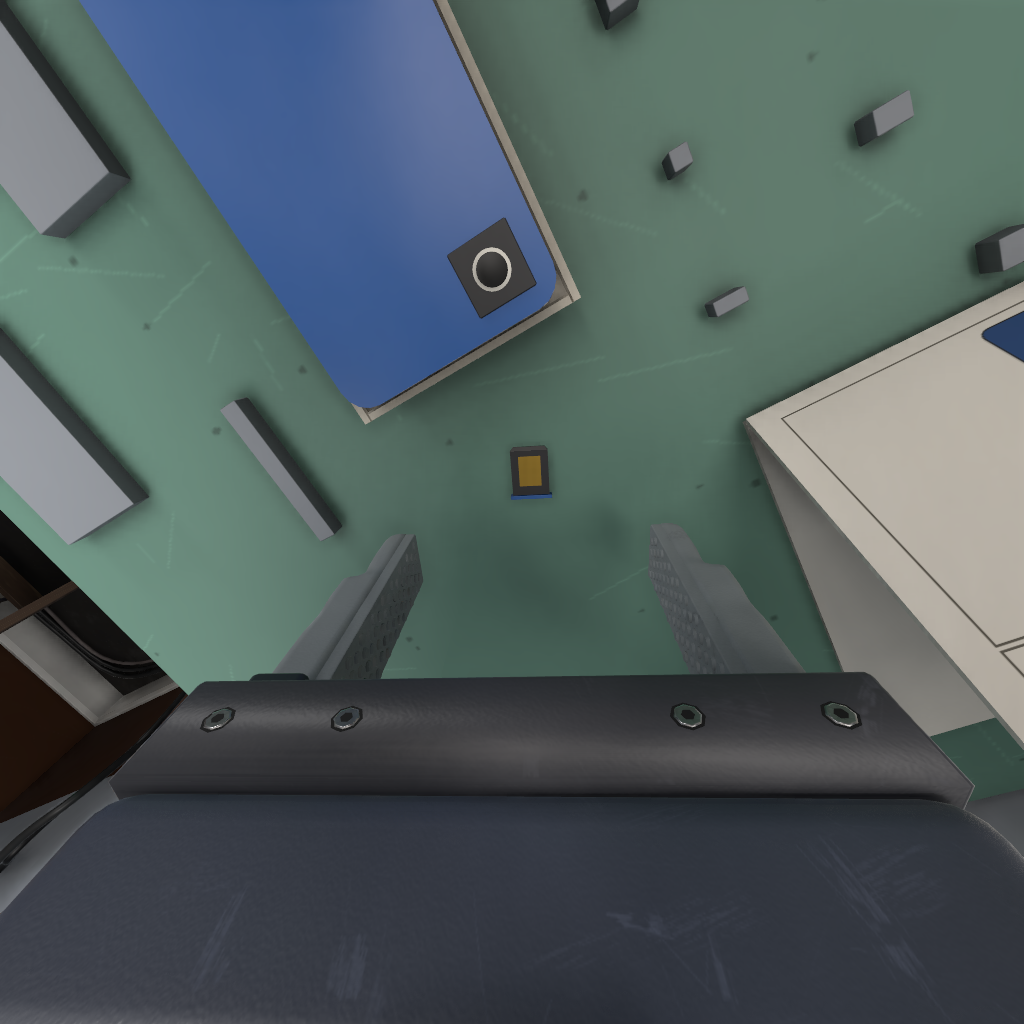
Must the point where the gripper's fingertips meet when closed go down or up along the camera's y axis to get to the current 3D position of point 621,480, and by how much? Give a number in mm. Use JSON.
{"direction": "up", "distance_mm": 28}

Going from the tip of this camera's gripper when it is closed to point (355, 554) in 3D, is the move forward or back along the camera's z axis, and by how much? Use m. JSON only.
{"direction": "forward", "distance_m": 0.045}

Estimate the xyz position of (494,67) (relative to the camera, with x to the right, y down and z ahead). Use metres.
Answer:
(-0.005, -0.135, 0.138)

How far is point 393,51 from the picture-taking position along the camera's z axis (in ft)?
0.37

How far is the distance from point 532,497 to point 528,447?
21 millimetres

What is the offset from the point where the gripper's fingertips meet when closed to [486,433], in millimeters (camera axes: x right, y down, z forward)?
(-17, -46, 19)

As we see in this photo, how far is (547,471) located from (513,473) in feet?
0.04

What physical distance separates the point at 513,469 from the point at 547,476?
0.01 m

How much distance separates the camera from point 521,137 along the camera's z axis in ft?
0.47

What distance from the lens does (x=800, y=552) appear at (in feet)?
0.62

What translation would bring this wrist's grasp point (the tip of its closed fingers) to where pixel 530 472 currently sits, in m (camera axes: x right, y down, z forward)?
(0.000, -0.031, 0.022)

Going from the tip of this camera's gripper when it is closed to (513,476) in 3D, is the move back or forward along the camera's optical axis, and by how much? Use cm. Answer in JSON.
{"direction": "forward", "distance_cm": 2.3}

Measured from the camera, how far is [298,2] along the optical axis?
0.362 feet

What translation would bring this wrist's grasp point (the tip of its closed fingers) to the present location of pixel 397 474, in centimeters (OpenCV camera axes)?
(-5.5, -3.1, 2.8)

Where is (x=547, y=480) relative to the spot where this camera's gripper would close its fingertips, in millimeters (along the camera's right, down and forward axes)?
(7, -28, 23)

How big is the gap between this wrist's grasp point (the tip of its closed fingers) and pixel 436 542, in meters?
0.06

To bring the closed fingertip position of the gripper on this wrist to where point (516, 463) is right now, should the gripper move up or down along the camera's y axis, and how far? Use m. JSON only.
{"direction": "up", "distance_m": 0.034}

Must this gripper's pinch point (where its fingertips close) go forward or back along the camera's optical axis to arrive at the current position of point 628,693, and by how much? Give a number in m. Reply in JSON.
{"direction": "back", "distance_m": 0.093}

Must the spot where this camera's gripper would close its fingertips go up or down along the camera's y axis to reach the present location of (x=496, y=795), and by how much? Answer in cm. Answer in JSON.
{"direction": "down", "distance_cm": 2.1}

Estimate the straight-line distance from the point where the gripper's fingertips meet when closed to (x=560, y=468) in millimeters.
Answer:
42
